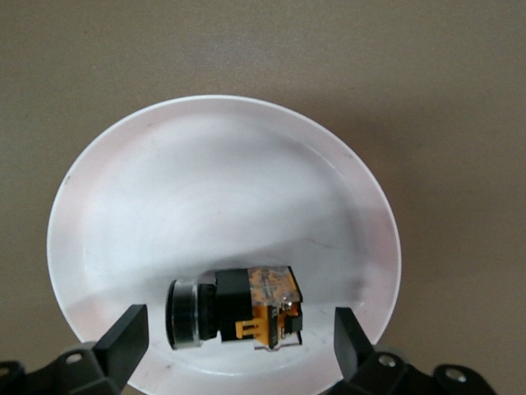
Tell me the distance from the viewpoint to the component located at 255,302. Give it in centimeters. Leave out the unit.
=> 15.4
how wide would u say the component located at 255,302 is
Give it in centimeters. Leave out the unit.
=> 3.7
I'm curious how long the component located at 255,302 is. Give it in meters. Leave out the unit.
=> 0.066
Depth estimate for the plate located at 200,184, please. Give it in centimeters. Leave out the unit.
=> 17.2
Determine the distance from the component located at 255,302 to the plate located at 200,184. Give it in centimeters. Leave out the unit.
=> 6.8
